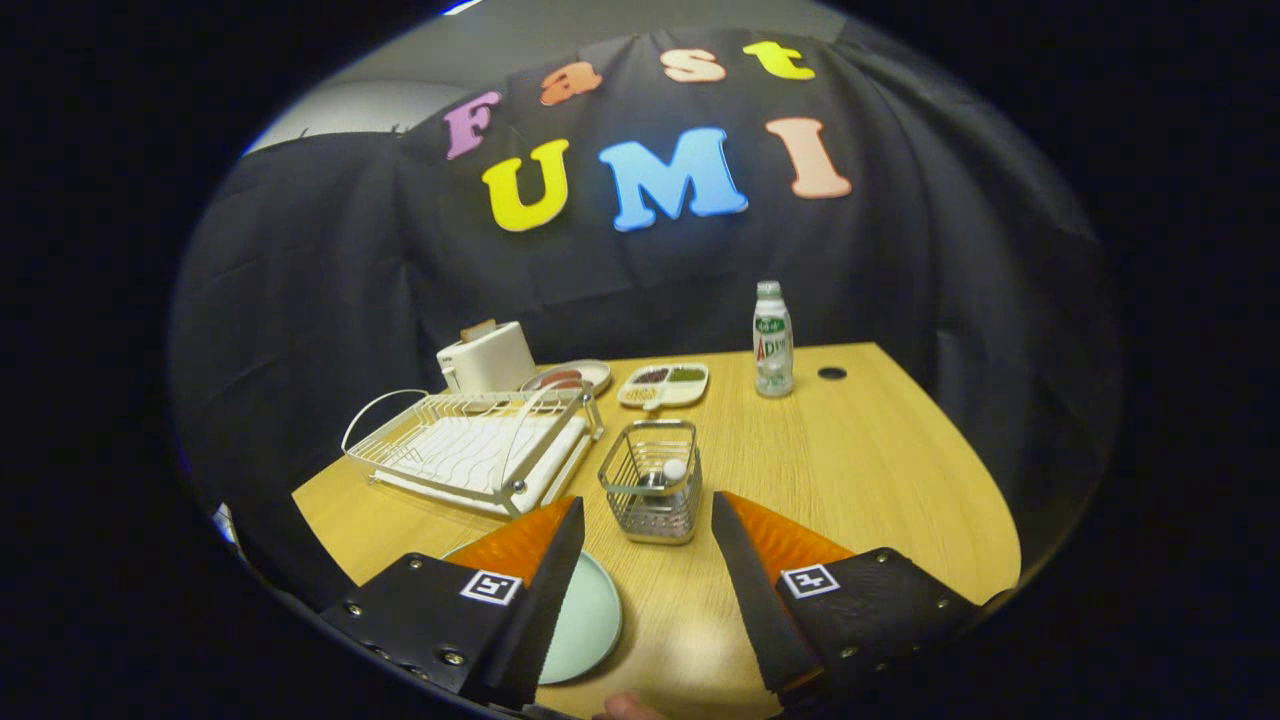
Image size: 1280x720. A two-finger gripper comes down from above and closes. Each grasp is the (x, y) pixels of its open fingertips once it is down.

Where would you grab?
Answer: [[598, 486], [703, 483]]

